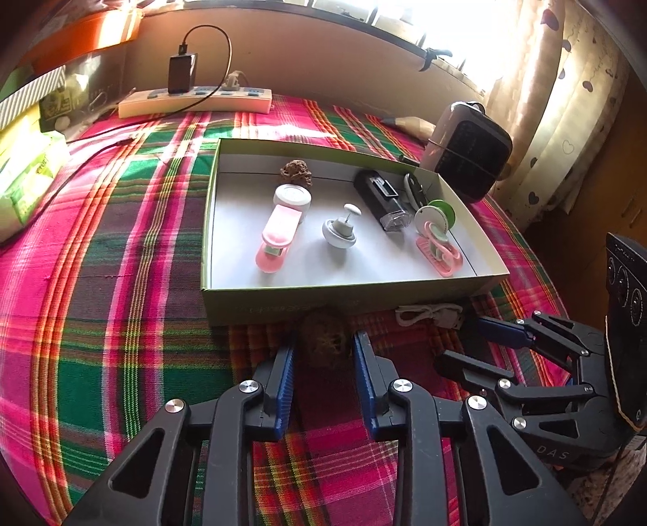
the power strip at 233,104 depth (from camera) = 29 centimetres
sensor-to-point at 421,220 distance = 22 centimetres
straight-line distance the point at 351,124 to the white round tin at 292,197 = 31 centimetres
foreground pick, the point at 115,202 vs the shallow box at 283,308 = The shallow box at 283,308
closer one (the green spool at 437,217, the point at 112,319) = The point at 112,319
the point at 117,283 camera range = 11 centimetres
